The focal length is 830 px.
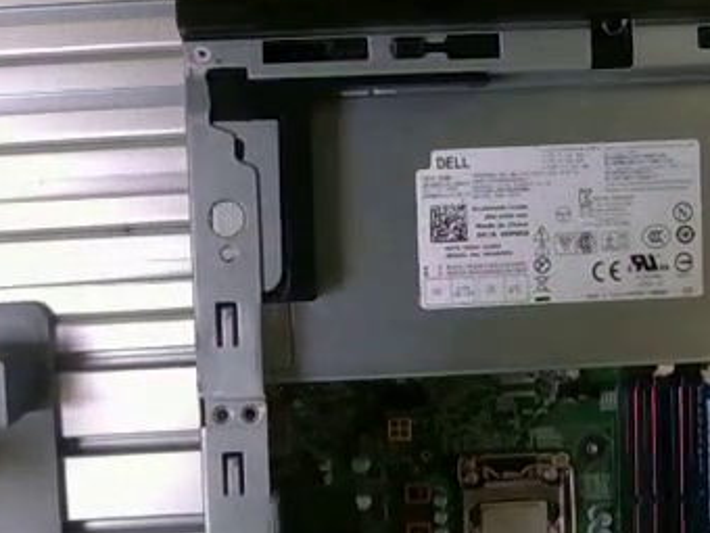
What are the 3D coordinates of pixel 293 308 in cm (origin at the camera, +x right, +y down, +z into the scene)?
(-1.7, 1.1, 22.2)

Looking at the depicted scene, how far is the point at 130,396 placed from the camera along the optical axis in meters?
0.367

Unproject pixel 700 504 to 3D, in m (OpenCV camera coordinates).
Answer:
(0.150, 0.105, 0.379)

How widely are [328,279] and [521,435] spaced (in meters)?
0.191

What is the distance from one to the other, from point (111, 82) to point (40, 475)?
18.1cm

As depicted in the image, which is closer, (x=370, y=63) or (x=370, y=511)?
(x=370, y=63)

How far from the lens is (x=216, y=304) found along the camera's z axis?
0.205 meters

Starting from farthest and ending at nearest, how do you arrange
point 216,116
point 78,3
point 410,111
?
point 78,3 > point 410,111 > point 216,116

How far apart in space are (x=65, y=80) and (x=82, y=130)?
0.93 inches

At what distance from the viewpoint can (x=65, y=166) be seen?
36.1 centimetres

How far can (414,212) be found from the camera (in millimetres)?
227

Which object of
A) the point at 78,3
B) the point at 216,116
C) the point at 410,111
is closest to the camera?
the point at 216,116

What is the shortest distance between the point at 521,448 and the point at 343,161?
0.207 m

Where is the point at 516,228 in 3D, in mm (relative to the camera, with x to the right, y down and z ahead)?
(43, -10, 231)

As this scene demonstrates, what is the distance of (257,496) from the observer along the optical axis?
20.7cm

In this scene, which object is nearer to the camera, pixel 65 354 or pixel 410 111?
pixel 410 111

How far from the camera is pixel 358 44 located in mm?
214

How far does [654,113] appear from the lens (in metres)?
0.235

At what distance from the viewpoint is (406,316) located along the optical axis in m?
0.227

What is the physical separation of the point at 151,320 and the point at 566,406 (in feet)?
0.628

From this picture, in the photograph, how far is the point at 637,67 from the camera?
226 mm

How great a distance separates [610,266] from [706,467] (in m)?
0.185

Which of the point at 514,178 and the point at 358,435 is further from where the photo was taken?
the point at 358,435
